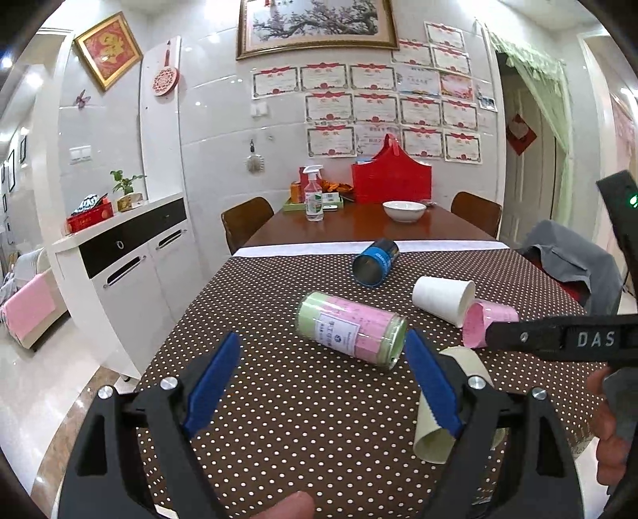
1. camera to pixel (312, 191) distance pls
approximately 90.9 cm
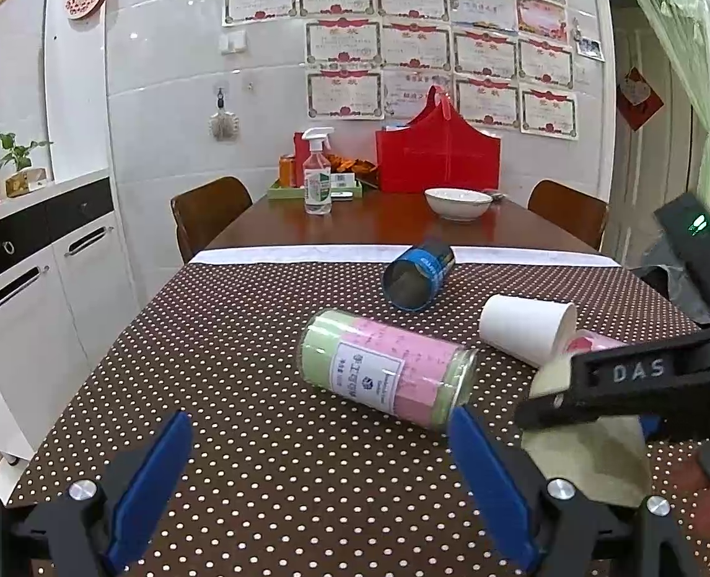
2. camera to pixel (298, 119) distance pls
approximately 129.4 cm
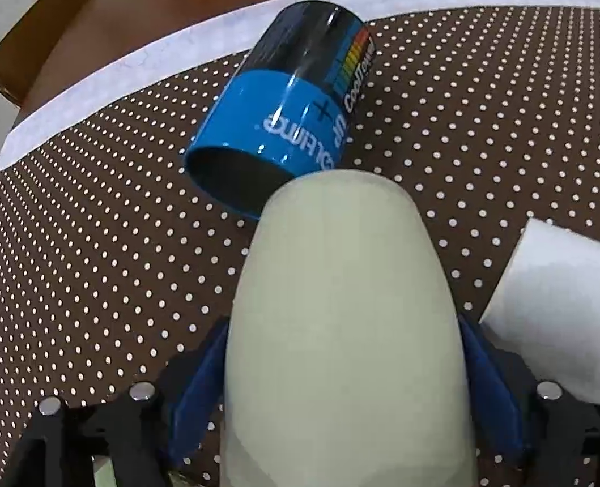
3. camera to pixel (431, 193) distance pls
approximately 16.7 cm
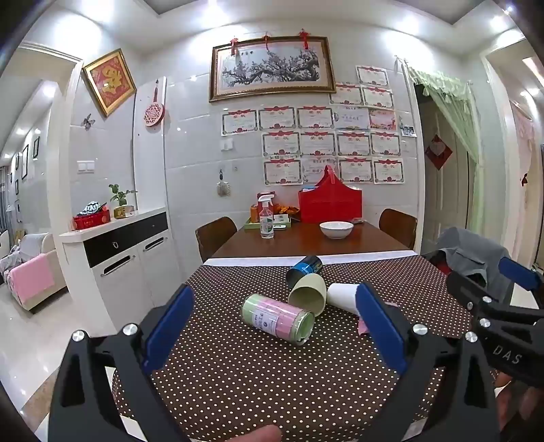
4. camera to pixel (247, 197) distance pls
approximately 153.3 cm
